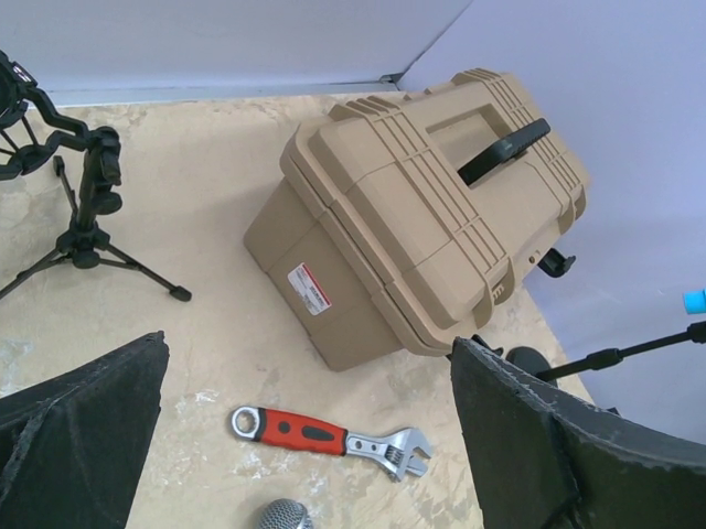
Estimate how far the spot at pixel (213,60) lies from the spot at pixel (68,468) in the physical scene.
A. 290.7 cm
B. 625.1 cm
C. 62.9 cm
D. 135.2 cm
C
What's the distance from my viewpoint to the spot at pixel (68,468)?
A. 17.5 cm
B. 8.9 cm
B
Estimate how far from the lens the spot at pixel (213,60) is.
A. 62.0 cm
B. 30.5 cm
A
